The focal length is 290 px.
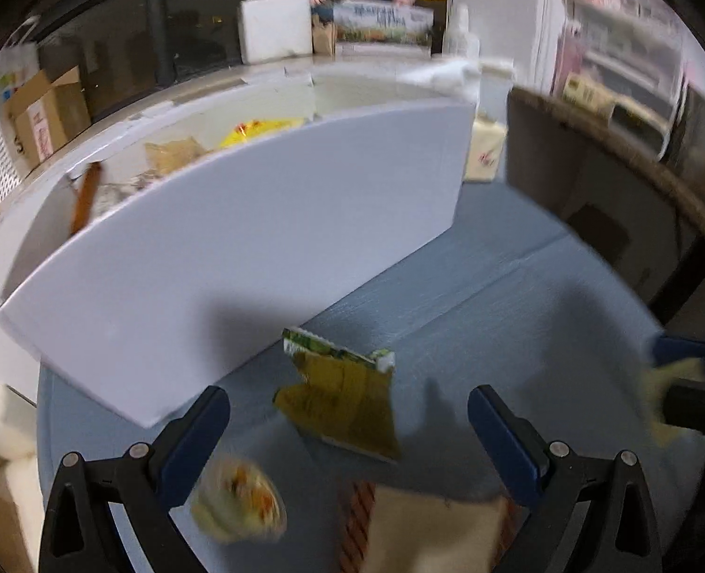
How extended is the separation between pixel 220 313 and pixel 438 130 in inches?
6.29

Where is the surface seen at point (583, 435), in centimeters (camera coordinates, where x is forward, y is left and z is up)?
(12.1, -14.8, -9.1)

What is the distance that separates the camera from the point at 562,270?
216 mm

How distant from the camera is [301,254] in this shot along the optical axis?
14.3 centimetres

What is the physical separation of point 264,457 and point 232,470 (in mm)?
27

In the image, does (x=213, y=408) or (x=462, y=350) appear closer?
(x=213, y=408)

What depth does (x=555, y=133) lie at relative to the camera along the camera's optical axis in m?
0.596

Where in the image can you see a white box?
(244, 270)

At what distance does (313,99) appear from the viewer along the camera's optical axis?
286 millimetres

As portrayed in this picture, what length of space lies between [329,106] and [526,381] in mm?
321

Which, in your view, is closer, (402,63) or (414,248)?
(414,248)

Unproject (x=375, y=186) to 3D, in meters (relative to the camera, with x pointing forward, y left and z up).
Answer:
(0.149, -0.012, 0.054)

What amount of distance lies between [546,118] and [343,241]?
0.758 metres

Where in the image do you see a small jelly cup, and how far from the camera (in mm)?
[239, 500], 91 mm

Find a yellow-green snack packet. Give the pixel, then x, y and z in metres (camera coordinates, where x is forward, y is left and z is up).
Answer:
[342,396], at (0.140, 0.005, -0.056)

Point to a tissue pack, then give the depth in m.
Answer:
(486, 151), 0.280 m

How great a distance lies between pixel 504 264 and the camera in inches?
8.60

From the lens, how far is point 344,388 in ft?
0.464

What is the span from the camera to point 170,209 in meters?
0.083

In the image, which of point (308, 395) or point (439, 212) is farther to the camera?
point (439, 212)

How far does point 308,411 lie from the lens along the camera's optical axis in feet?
0.449
